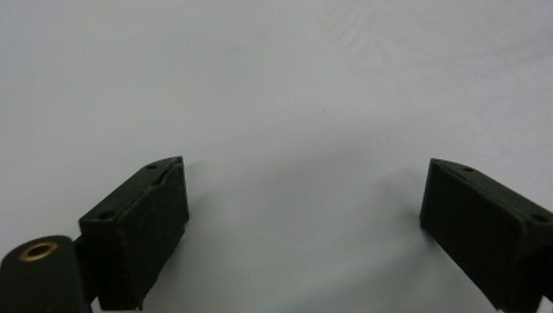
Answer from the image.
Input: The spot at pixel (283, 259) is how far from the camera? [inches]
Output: It's roughly 3.8 inches from the lens.
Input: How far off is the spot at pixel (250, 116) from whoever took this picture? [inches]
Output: I'd say 4.8 inches.
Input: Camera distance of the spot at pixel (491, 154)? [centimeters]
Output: Somewhere near 11.4 centimeters.
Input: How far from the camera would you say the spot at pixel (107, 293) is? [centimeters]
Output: Roughly 6.0 centimeters from the viewpoint.
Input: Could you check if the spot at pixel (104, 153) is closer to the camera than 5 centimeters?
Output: No
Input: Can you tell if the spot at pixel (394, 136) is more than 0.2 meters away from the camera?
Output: No
